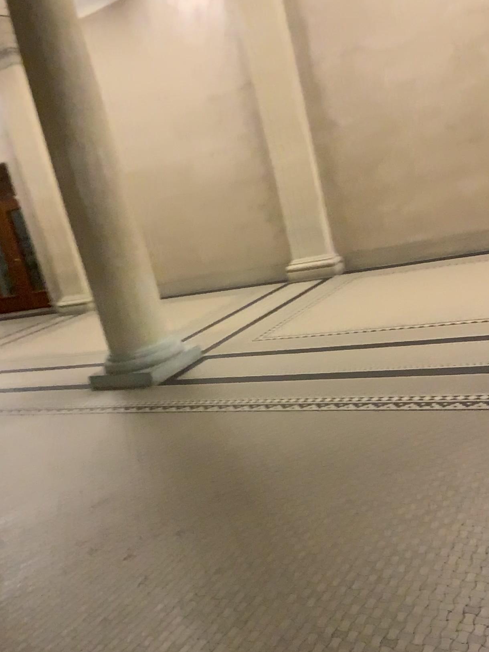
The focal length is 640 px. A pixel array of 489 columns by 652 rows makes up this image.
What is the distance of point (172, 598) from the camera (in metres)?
2.33

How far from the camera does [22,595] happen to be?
8.50 feet

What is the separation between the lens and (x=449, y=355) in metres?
4.17

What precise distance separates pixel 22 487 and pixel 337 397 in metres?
1.94

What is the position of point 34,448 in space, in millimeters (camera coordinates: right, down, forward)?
(-1420, 828, 4349)

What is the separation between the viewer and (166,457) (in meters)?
3.64

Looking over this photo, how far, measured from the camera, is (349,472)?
117 inches

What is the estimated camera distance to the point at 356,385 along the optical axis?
13.4 feet

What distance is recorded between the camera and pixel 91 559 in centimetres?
274

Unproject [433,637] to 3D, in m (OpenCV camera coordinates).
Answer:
(0.55, 0.91, 1.85)

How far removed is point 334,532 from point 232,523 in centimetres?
48

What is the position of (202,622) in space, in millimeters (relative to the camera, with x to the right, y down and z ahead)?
(-141, 1002, 2160)

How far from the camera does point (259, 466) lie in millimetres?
3248

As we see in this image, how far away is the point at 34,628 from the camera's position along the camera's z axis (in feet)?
7.72

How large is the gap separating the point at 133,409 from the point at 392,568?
9.16 feet
